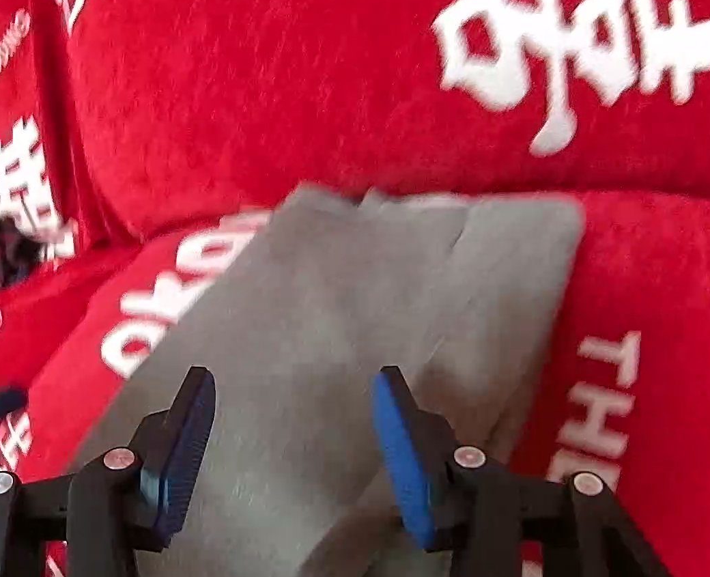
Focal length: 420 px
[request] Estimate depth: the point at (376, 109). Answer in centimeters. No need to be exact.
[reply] Roughly 26 cm.
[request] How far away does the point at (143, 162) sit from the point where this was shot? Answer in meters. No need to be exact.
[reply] The depth is 0.39 m.
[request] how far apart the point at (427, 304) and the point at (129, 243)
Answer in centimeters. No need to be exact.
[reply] About 54 cm.
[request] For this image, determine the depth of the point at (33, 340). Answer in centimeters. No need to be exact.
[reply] The depth is 48 cm.
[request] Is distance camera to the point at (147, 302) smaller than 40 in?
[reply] Yep.
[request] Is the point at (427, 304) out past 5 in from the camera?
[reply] Yep.
